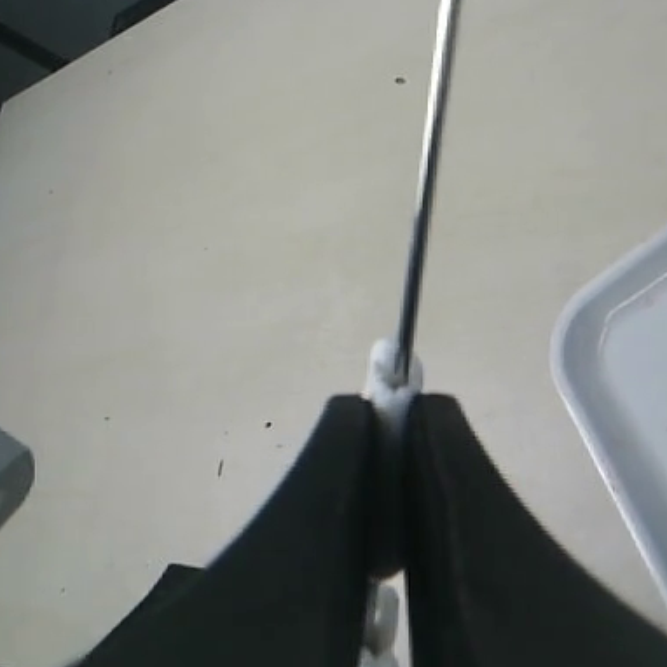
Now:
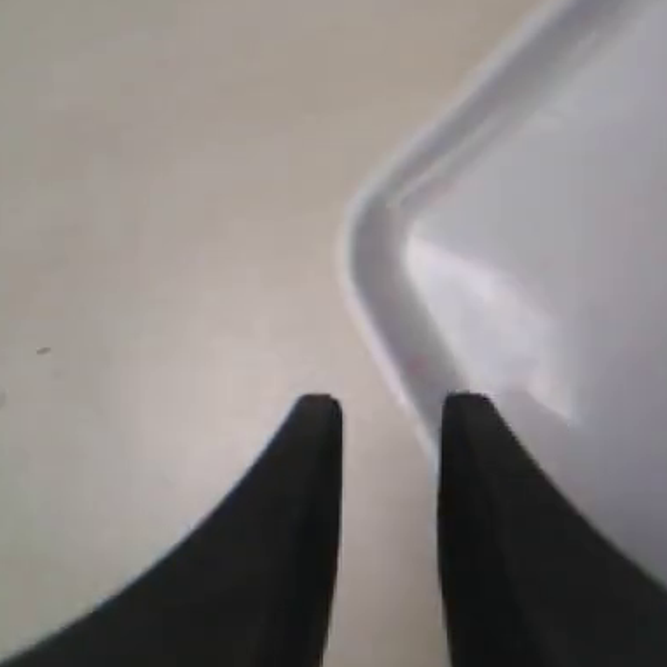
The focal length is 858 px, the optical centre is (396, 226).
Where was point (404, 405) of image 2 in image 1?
[606, 476]
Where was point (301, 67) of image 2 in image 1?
[519, 204]
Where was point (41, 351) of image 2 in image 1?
[265, 425]
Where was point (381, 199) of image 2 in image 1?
[589, 311]
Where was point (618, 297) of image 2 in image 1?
out of view
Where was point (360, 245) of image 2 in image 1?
[569, 347]
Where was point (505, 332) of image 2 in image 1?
out of view
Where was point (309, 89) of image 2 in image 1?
[526, 222]
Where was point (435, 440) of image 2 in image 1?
[633, 511]
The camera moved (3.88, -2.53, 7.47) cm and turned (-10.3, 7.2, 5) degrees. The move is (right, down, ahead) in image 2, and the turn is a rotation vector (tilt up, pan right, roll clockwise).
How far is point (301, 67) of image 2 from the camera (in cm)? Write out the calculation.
In image 1: (519, 204)
Lens distortion: small
With the camera's turn undone = (519, 204) rotated by (10.3, -7.2, -5) degrees = (402, 42)
Disparity in x = 402 - 301 = 101 px
Pixels from centre = 402 - 396 = 6 px
Depth = (focal length * move right - pixels from centre * move ahead) / disparity = (858 * 3.88 - 6 * 7.47) / 101 = (3329.04 - 44.82) / 101 = 3284.22 / 101 = 32.5 cm
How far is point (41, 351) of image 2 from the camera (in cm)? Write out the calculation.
In image 1: (265, 425)
Lens distortion: small
With the camera's turn undone = (265, 425) rotated by (10.3, -7.2, -5) degrees = (168, 286)
Disparity in x = 168 - 41 = 127 px
Pixels from centre = 168 - 396 = -228 px
Depth = (focal length * move right - pixels from centre * move ahead) / disparity = (858 * 3.88 - (-228) * 7.47) / 127 = (3329.04 - (-1703.16)) / 127 = 5032.2 / 127 = 39.6 cm
